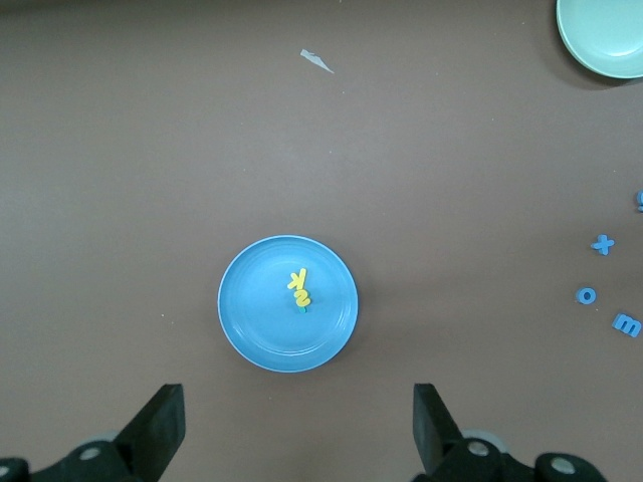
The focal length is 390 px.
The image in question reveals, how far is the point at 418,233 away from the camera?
0.565 metres

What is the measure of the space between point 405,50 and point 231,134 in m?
0.272

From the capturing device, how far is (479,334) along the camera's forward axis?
57.6cm

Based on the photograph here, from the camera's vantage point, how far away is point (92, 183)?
55.9cm

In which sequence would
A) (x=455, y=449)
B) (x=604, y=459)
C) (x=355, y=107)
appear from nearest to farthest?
(x=455, y=449), (x=355, y=107), (x=604, y=459)

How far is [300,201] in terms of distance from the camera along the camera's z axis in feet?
1.843

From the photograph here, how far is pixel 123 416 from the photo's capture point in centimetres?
58.6

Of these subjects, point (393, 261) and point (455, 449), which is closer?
point (455, 449)

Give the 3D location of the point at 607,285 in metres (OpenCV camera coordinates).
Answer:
(0.418, 0.060, 0.571)

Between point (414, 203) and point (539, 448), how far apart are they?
42.1cm

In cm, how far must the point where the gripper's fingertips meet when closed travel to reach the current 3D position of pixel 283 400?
45.6

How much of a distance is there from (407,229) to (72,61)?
20.93 inches

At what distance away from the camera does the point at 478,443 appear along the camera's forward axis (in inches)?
4.14

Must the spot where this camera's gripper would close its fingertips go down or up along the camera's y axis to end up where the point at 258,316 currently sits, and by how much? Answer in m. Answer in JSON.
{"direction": "down", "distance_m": 0.042}

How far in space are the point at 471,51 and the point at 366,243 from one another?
1.012ft

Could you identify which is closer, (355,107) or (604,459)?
(355,107)

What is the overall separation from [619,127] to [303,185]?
459 millimetres

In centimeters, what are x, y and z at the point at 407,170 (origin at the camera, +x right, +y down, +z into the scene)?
(11.9, -10.8, 55.8)

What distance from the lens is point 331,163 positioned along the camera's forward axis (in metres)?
0.557

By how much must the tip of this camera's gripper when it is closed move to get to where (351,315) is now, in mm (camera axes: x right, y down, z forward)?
(48, 38, 390)

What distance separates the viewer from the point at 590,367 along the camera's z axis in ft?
1.902

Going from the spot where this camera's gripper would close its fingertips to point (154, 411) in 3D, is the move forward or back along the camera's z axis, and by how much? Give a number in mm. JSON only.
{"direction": "back", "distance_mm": 38}

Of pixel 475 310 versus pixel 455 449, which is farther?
pixel 475 310

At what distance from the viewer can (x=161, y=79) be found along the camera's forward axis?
54.7 cm

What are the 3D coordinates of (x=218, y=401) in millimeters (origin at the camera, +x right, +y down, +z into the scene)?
(-160, 235, 584)

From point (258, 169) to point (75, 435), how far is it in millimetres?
491

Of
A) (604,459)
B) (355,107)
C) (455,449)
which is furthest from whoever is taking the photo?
(604,459)
